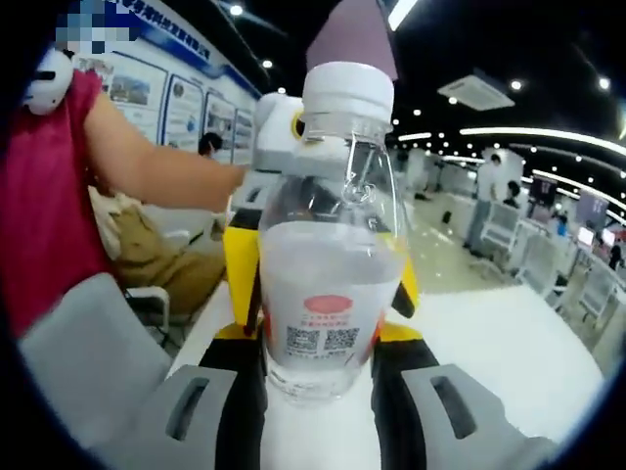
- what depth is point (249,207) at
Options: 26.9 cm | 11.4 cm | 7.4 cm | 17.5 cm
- 11.4 cm
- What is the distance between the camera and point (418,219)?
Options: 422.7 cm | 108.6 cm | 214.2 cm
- 422.7 cm
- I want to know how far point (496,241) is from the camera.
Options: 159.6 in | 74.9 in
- 74.9 in
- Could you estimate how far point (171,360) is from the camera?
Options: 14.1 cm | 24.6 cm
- 24.6 cm
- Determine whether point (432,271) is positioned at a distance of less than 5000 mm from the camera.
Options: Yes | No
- Yes
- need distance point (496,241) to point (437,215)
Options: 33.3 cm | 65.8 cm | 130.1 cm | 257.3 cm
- 257.3 cm
